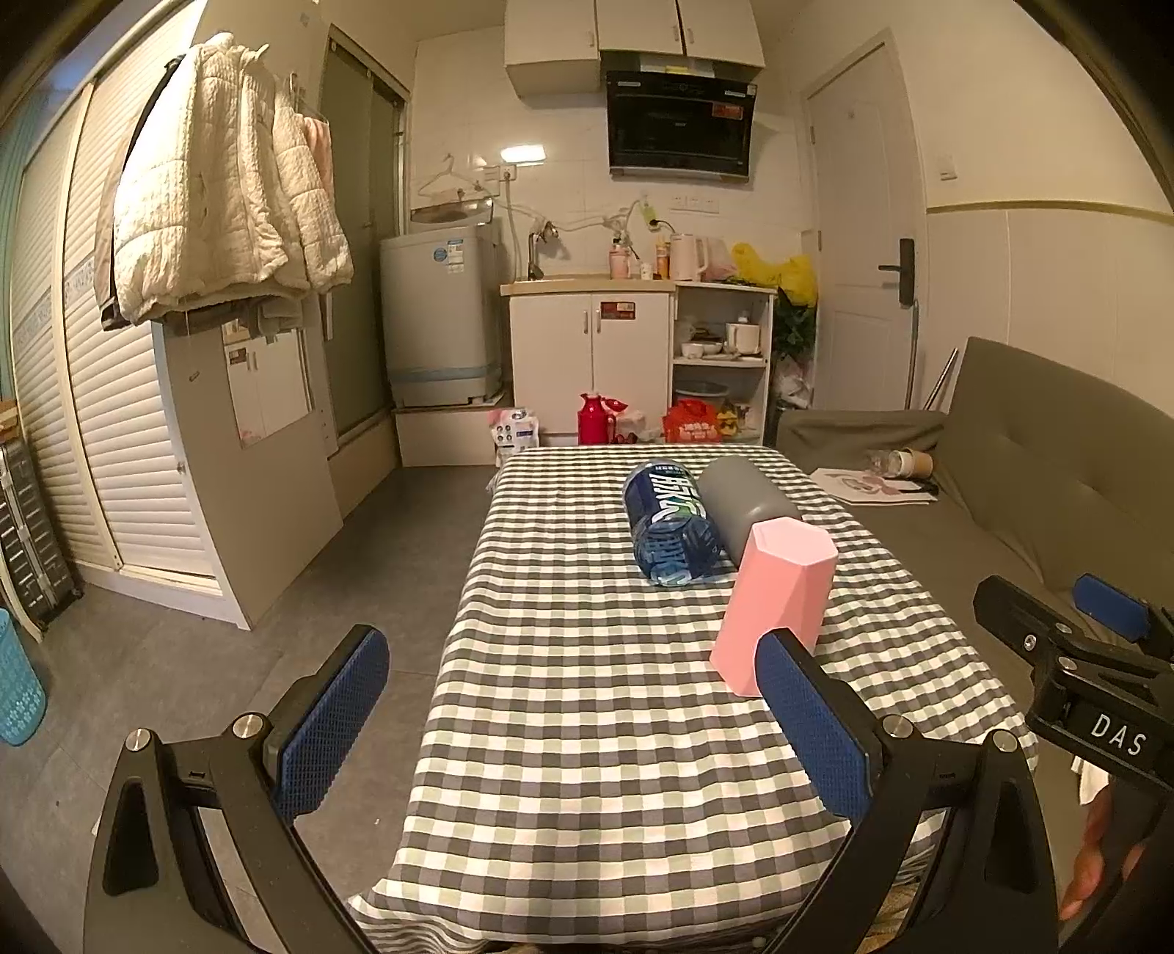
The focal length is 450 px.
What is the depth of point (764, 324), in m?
1.919
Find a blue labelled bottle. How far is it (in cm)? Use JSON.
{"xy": [674, 538], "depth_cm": 32.7}
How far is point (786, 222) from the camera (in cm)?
188.3
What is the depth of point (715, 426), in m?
1.904
